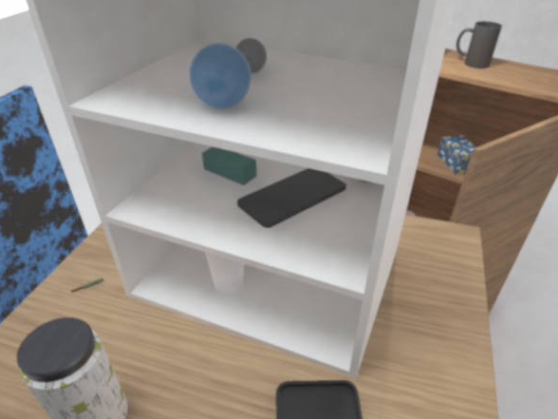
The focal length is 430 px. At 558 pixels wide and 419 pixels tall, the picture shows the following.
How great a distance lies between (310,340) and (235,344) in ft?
0.359

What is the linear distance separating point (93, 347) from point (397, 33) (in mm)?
532

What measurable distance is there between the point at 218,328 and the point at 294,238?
0.654ft

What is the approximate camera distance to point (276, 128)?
448 mm

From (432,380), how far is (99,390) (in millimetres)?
420

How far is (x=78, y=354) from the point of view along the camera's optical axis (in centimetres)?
42.3

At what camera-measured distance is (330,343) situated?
601 millimetres

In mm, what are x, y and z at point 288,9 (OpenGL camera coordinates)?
(14, 281, -615)

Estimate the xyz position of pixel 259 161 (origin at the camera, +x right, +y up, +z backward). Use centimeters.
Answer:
(-3.1, 7.7, -70.0)

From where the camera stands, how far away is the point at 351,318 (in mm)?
636

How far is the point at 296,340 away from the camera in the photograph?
605 millimetres

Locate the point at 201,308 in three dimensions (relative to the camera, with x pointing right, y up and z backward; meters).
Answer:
(-0.120, -0.153, -0.653)

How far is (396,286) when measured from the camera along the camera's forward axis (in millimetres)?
704

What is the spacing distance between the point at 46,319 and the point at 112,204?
22.3 centimetres

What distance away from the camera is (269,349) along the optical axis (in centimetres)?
60.6

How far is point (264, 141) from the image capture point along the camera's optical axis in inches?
16.80

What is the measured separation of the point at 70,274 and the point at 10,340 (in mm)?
140

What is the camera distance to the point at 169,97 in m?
0.512
